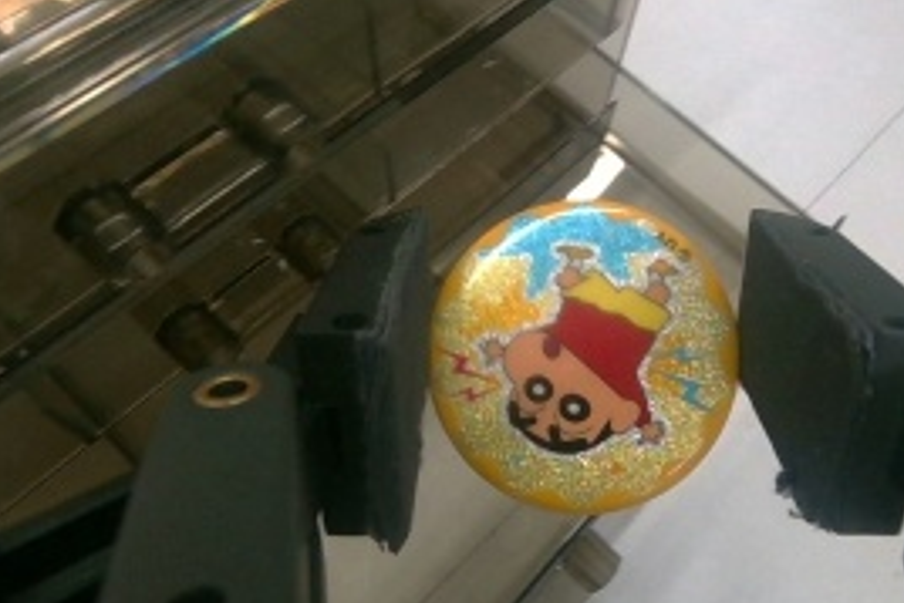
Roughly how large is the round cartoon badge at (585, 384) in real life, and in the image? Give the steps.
True size ≈ 3.9 cm
Opposite edges: (585, 207), (585, 513)
Size in the image = 513 - 207 = 306 px
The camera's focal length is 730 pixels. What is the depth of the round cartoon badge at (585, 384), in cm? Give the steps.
Depth = focal length · true size / size in the image = 730 · 3.9 / 306 = 9.3 cm
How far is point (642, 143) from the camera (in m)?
0.215
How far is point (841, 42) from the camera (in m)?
0.244
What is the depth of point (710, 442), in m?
0.094
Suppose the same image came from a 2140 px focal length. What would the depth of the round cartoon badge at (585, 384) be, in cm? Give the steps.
Depth = focal length · true size / size in the image = 2140 · 3.9 / 306 = 27.3 cm
